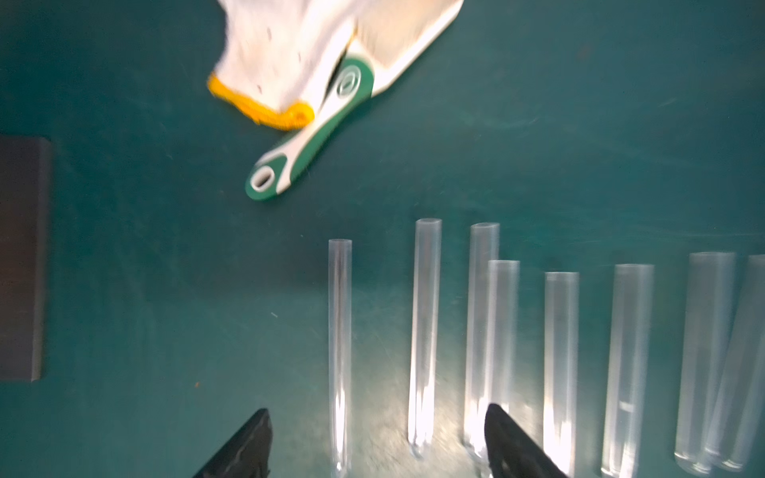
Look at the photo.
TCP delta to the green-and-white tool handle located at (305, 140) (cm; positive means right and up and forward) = (-4.4, +7.1, +11.0)
